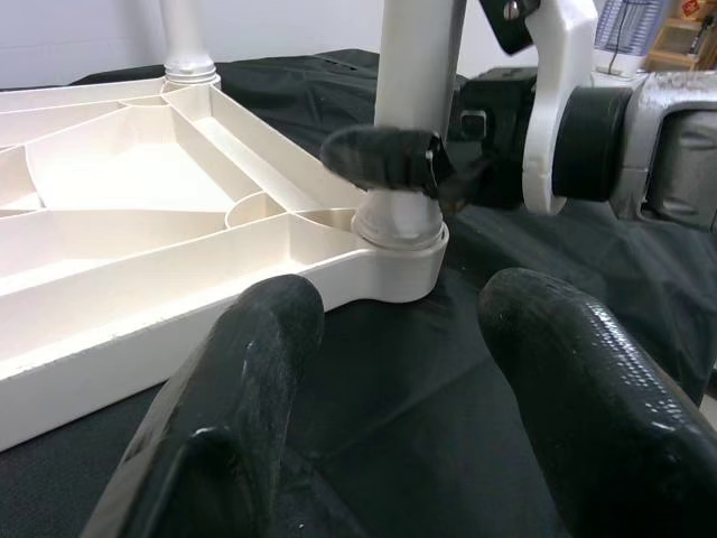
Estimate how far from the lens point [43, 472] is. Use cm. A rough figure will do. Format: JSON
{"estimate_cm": 15}
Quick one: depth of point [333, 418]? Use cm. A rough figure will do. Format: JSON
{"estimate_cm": 18}
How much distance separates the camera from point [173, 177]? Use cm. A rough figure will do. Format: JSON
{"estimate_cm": 34}
